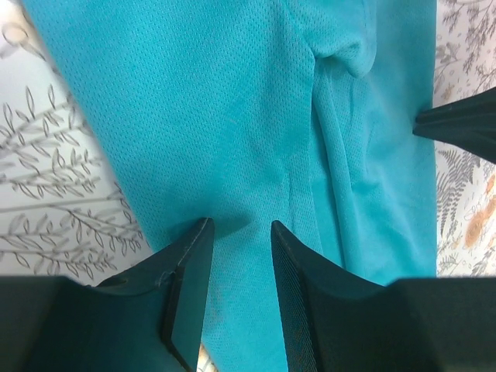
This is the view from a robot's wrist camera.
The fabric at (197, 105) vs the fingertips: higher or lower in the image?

higher

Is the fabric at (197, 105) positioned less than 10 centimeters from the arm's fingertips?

yes

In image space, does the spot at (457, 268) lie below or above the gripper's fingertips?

below

